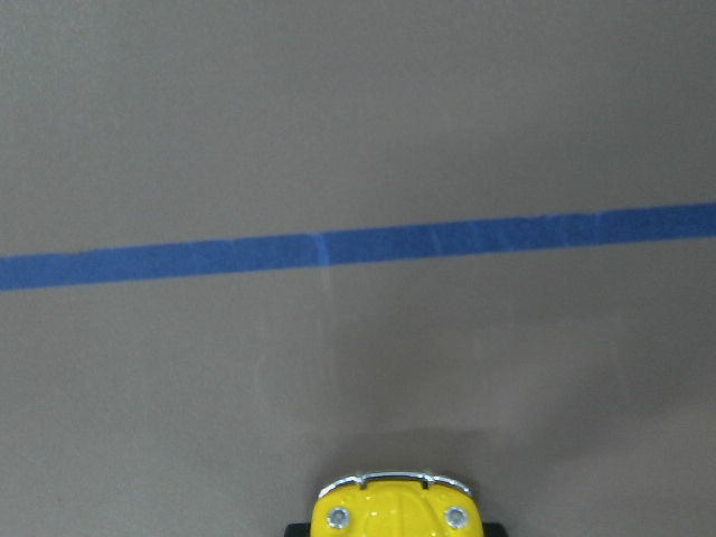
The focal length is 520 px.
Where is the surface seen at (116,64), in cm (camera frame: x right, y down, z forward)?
(-7.1, -6.1, 15.3)

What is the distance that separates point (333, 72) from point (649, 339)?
12.6cm

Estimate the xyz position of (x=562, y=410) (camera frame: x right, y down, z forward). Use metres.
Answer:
(0.063, 0.043, 0.161)

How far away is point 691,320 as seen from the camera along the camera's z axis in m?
0.159

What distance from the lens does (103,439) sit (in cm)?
16.0

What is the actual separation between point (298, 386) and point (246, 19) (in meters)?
0.111

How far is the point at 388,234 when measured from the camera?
0.157m

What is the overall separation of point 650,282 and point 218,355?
0.439 feet

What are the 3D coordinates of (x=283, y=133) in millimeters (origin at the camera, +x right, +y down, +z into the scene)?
(-22, -41, 155)

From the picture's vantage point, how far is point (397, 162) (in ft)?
0.510

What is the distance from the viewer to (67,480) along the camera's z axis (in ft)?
0.526

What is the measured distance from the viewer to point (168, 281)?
15.7 cm

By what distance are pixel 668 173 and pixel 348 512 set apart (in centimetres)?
13.6

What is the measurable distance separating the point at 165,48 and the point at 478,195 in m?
0.102

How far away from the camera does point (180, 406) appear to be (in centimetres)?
15.9

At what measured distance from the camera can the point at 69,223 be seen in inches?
6.13

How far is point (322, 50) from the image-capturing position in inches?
6.04

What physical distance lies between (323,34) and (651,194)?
0.109 m
